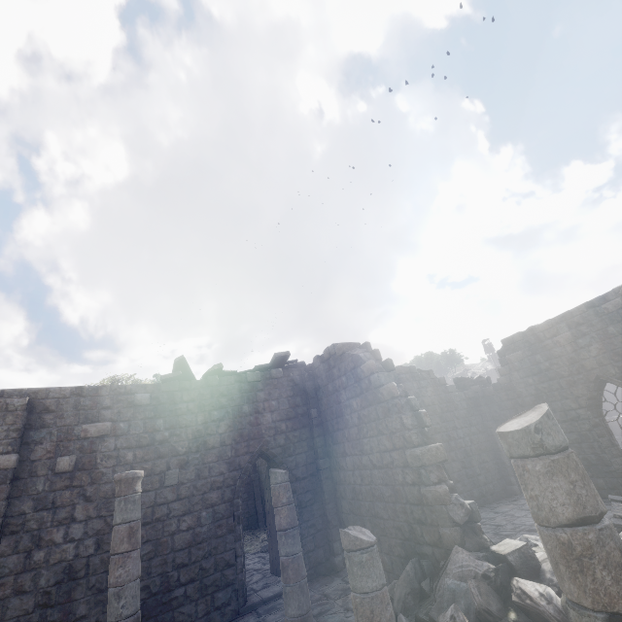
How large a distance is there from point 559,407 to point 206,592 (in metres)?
14.7

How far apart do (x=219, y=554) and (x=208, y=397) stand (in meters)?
4.62

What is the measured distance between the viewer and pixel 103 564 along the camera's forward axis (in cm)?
812

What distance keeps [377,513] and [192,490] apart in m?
5.63

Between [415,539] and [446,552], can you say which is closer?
[446,552]

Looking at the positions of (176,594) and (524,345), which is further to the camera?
(524,345)

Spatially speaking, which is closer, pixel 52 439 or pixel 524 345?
pixel 52 439

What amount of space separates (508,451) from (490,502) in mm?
14616

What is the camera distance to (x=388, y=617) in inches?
177

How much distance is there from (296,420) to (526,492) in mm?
9977

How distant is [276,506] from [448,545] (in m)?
3.97

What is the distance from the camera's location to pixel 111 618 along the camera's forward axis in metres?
5.76

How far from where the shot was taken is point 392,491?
27.2 feet

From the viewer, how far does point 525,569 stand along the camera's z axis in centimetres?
553

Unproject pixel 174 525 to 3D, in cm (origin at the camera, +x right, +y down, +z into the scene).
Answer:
(-399, 626, 909)

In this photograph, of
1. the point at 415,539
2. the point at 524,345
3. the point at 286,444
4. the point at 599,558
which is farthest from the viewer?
the point at 524,345

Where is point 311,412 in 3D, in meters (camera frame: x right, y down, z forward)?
(0.02, 3.94, 12.05)

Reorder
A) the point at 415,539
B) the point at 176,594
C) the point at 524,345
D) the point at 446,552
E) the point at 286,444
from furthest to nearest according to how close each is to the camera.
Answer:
1. the point at 524,345
2. the point at 286,444
3. the point at 176,594
4. the point at 415,539
5. the point at 446,552

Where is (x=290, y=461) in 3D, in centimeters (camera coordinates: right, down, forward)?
(-75, 541, 1121)

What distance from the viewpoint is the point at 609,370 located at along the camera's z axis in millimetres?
11719

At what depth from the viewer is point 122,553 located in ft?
20.3

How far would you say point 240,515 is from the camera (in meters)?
9.98

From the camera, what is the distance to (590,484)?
2529mm
